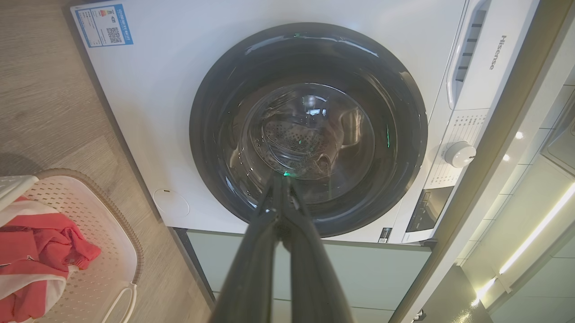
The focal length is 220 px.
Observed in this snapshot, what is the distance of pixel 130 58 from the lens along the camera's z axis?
43.0cm

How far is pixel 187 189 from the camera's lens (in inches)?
23.53

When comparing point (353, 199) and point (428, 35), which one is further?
point (353, 199)

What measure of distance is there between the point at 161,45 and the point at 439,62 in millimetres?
491

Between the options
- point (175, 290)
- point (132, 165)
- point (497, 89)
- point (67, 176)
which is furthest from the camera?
point (175, 290)

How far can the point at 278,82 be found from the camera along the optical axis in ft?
1.355

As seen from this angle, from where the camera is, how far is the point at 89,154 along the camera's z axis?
1.578ft

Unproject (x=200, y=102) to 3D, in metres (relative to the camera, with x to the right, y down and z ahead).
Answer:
(-0.163, -0.100, 0.419)

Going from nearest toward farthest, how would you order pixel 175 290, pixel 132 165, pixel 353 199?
pixel 353 199 < pixel 132 165 < pixel 175 290

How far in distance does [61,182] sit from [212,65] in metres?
0.311

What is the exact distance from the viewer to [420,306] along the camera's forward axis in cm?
77.5

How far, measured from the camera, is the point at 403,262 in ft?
2.190

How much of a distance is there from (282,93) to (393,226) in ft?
1.457

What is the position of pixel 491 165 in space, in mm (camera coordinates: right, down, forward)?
(415, 21, 433)

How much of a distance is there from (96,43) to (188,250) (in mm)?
694

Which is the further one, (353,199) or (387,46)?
(353,199)

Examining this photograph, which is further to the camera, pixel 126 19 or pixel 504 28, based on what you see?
pixel 126 19

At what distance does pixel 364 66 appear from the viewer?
0.349 meters

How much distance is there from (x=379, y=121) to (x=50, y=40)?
643mm

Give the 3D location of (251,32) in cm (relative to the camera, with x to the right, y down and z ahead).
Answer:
(-6.0, -20.9, 37.3)

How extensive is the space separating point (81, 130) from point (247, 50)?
0.407 m

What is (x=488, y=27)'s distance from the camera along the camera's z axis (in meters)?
0.320

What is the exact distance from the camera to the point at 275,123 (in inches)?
18.98
